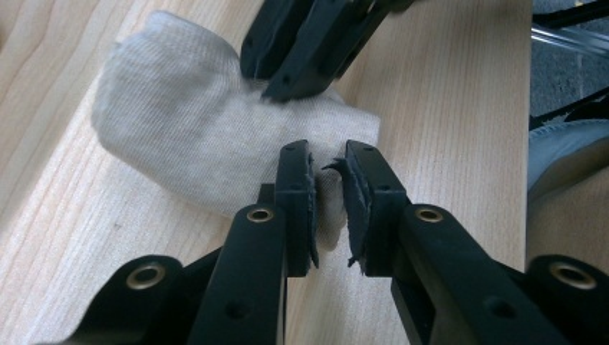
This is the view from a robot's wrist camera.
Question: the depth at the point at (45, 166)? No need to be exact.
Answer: 12cm

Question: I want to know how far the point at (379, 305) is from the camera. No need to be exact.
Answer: 12cm

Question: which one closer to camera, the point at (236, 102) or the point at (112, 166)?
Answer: the point at (236, 102)

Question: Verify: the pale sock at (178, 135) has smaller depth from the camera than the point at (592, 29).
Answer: yes

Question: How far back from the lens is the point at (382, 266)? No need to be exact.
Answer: 8cm

